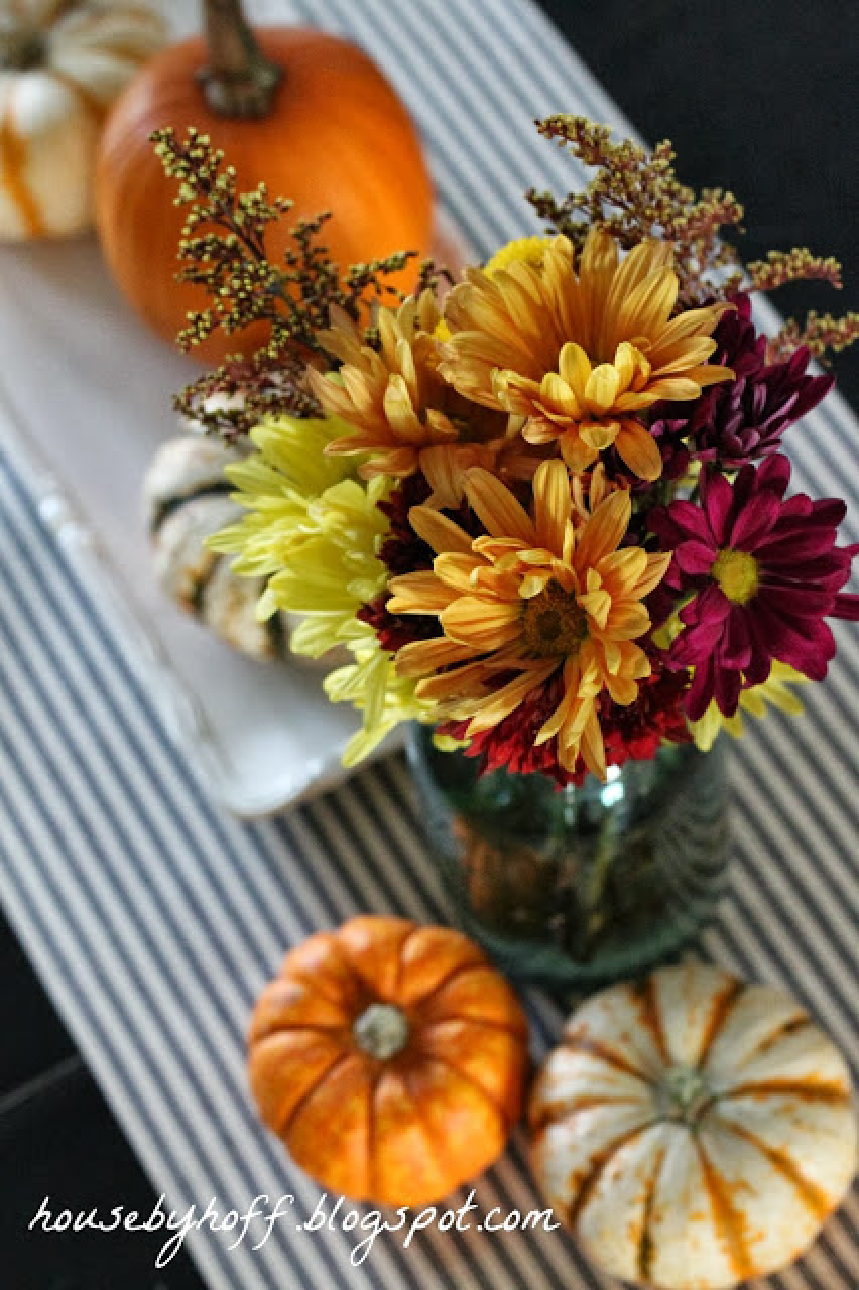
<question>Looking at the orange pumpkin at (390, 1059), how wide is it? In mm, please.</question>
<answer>90 millimeters</answer>
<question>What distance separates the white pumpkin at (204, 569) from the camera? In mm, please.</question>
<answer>792 millimeters</answer>
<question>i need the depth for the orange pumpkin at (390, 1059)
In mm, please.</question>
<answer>747 millimeters</answer>
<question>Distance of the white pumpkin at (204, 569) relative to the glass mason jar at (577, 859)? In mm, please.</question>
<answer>178 millimeters</answer>
